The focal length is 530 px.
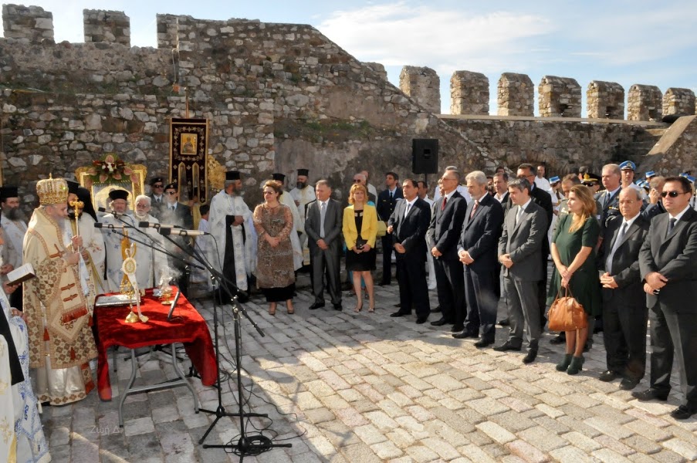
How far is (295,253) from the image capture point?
9258mm

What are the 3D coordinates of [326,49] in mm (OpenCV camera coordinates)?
(-477, -3889, 11352)

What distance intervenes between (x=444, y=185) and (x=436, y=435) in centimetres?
360

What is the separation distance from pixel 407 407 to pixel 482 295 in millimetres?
2108

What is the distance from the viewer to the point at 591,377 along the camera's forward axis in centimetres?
532

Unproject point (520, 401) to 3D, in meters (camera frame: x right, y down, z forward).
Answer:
(1.55, 1.54, 4.81)

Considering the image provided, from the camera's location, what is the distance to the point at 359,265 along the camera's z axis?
803 centimetres

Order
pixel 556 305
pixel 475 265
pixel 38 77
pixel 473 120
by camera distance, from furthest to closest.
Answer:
pixel 473 120, pixel 38 77, pixel 475 265, pixel 556 305

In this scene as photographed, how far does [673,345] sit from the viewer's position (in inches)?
183

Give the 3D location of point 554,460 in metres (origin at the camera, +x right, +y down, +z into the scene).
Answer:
(1.49, 1.65, 3.84)

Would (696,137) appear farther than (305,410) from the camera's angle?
Yes

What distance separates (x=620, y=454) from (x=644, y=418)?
2.38 feet

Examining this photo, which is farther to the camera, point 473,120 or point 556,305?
point 473,120

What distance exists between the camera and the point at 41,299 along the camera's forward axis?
492cm

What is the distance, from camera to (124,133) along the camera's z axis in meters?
9.64

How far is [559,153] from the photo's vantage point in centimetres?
1541

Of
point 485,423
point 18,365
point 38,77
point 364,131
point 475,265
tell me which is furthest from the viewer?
point 364,131

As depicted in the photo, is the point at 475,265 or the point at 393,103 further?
the point at 393,103

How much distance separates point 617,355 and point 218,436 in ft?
12.5

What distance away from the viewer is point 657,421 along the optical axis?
14.3ft

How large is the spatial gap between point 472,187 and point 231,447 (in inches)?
154

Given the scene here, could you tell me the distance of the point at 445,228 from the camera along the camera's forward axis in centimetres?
700

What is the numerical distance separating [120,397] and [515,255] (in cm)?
420
